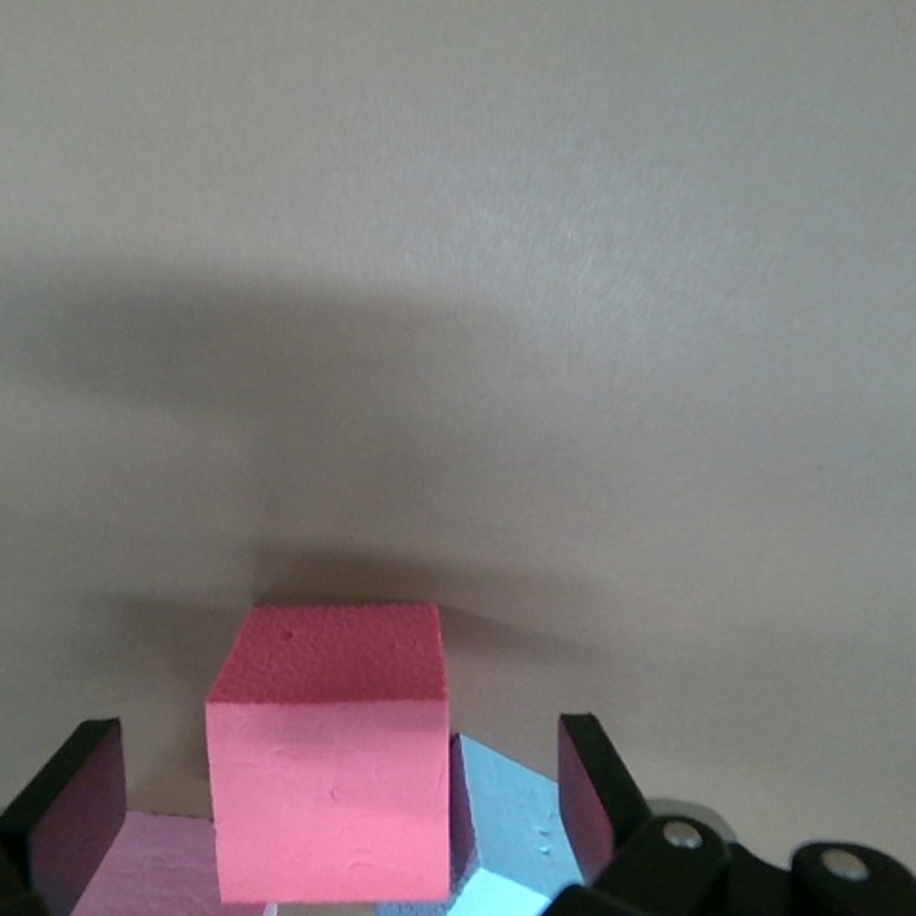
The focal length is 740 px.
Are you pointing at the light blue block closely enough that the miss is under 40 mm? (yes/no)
No.
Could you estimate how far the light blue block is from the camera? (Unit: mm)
203 mm.
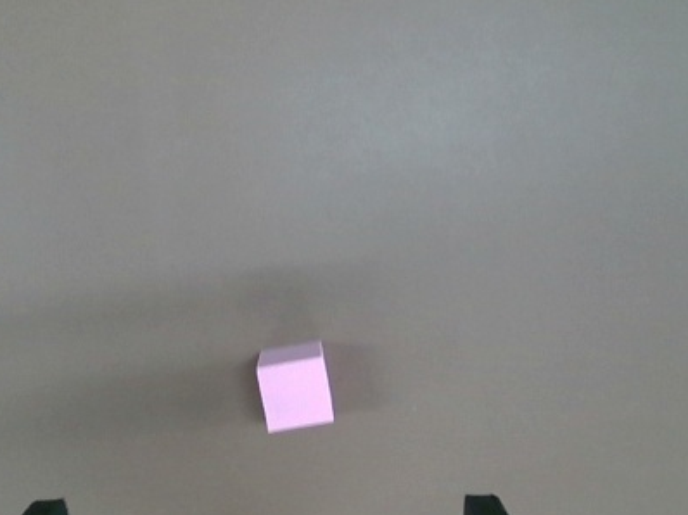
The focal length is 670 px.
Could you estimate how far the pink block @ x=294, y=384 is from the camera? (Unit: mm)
593 mm.
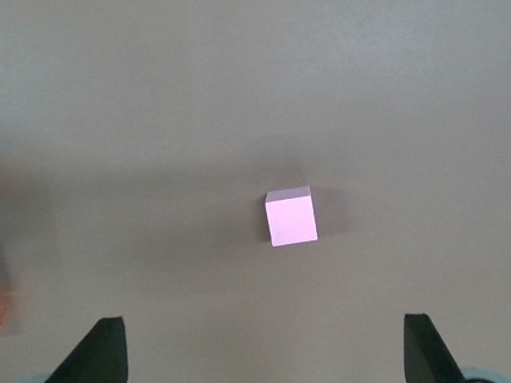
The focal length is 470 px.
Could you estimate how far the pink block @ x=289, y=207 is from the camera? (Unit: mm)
609 mm.
